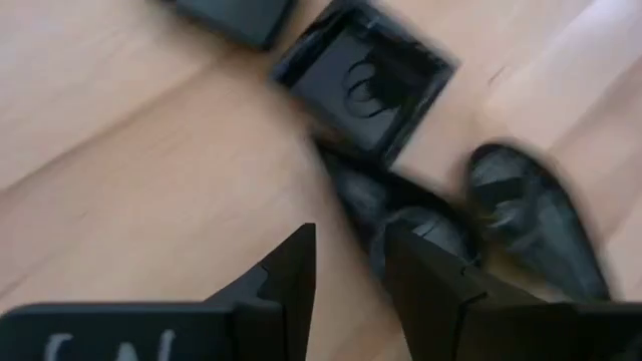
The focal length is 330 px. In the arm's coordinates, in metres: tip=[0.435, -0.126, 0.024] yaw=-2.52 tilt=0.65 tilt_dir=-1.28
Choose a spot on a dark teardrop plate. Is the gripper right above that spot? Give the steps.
Dark teardrop plate: pixel (401, 215)
Going straight down, the gripper lands at: (334, 245)
Gap right in the image: about 0.024 m
Gap up in the image: about 0.011 m
Image right, in the arm's axes = (cos(yaw), sin(yaw)) = (cos(-2.52), sin(-2.52)) = (-0.813, -0.582)
Image up, in the arm's axes = (-sin(yaw), cos(yaw)) = (0.582, -0.813)
Move = gap right * image right + gap up * image up = 0.024 * (-0.813, -0.582) + 0.011 * (0.582, -0.813) = (-0.013, -0.023) m
Goal = tip + move = (0.435, -0.126) + (-0.013, -0.023) = (0.422, -0.149) m
Distance to move = sqrt((-0.013)^2 + (-0.023)^2) = 0.026 m
Lined up (within 0.02 m)? 0.026 >= 0.02, so no
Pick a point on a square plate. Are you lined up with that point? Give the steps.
Square plate: pixel (361, 80)
Going straight down, the gripper lands at: (334, 245)
Gap right in the image: about 0.010 m
Gap up in the image: about 0.070 m
Image right, in the arm's axes = (cos(yaw), sin(yaw)) = (cos(-2.52), sin(-2.52)) = (-0.813, -0.582)
Image up, in the arm's axes = (-sin(yaw), cos(yaw)) = (0.582, -0.813)
Move = gap right * image right + gap up * image up = 0.010 * (-0.813, -0.582) + 0.070 * (0.582, -0.813) = (0.033, -0.063) m
Goal = tip + move = (0.435, -0.126) + (0.033, -0.063) = (0.468, -0.189) m
Distance to move = sqrt(0.033^2 + (-0.063)^2) = 0.071 m
Lined up (within 0.02 m)? 0.071 >= 0.02, so no
